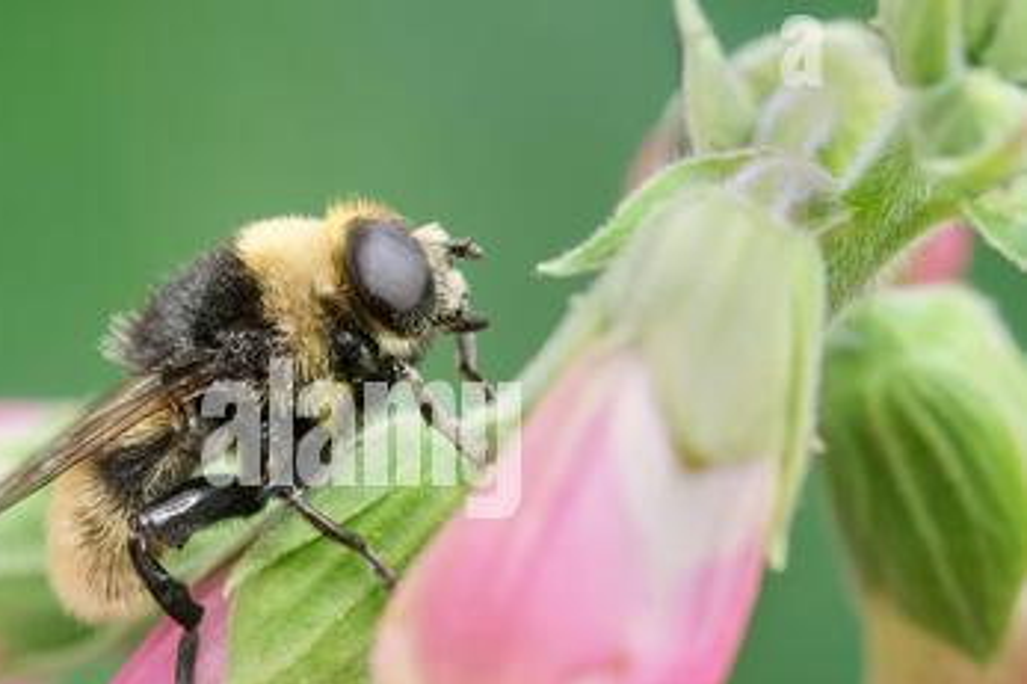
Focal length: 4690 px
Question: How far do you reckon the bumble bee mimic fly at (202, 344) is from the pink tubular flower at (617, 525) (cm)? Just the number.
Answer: 1.8

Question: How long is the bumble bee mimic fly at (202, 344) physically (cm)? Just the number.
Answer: 1.4

